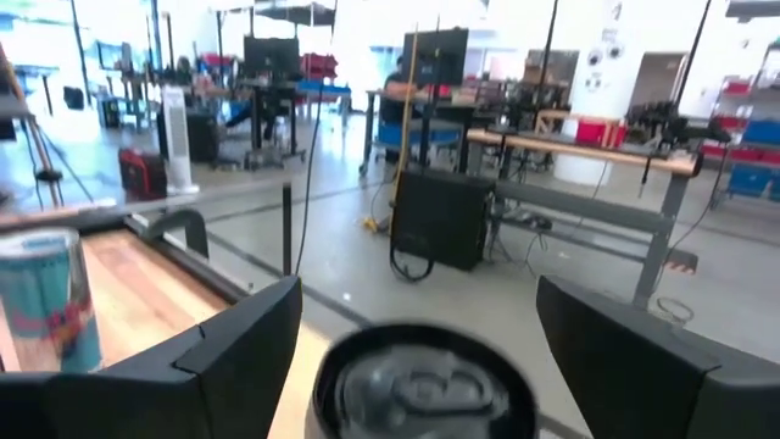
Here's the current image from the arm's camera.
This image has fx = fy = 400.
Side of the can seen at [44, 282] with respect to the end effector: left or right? Left.
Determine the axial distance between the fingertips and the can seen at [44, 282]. 6.4 in.
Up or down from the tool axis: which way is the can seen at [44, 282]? Down.
